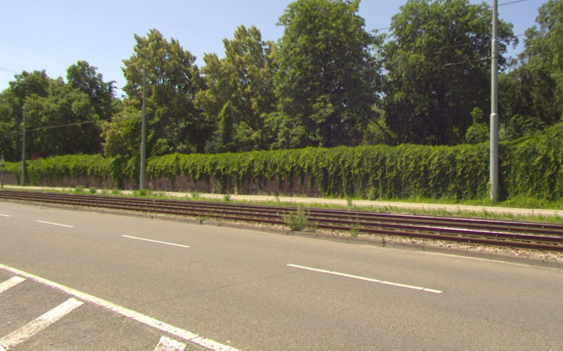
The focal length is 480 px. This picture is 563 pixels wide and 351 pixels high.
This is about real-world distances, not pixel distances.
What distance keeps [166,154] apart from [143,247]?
3440 cm

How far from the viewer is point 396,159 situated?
24.1m

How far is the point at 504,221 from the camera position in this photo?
594 inches

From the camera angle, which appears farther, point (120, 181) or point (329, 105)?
point (120, 181)

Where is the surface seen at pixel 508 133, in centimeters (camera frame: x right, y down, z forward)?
(1918, -342, 3842)

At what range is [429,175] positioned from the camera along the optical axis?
2277 centimetres

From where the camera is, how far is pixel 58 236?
1275 cm

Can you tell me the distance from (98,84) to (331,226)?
229ft

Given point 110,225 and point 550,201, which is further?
point 550,201

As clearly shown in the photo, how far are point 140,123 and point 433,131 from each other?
2654 centimetres

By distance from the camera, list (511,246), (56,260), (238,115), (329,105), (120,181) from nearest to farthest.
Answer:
(56,260)
(511,246)
(329,105)
(238,115)
(120,181)

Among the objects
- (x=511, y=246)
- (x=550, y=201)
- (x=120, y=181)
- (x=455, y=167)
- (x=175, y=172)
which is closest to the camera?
(x=511, y=246)

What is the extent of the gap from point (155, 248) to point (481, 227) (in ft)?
29.1

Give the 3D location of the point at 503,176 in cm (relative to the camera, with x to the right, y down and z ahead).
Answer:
(980, 6, 2011)

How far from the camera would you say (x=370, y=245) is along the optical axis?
10.5 meters

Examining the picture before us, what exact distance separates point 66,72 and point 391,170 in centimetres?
6469

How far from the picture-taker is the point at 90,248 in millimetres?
10440

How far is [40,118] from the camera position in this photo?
68278 mm

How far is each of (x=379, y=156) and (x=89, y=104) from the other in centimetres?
6022

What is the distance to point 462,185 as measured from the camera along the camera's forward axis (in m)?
21.6

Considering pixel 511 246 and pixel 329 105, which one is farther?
pixel 329 105

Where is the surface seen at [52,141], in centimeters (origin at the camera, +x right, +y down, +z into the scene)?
(-3131, -463, 7015)

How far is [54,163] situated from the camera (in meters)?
58.1
